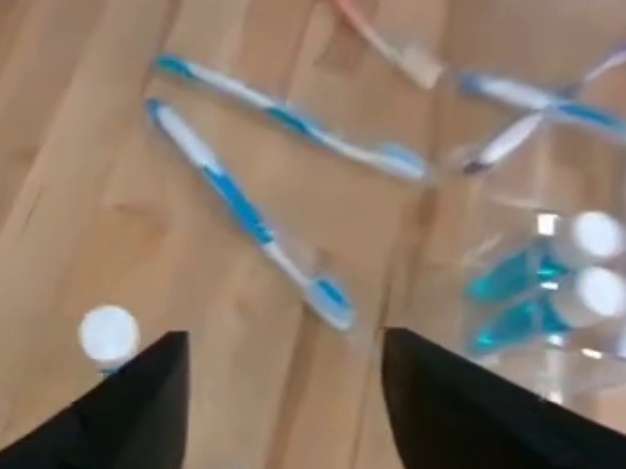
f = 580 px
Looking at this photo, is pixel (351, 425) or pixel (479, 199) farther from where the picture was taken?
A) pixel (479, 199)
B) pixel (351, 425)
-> A
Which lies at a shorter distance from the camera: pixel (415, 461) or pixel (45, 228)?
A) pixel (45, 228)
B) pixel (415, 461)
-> B
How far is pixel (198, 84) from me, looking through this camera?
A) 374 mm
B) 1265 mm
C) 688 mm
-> A
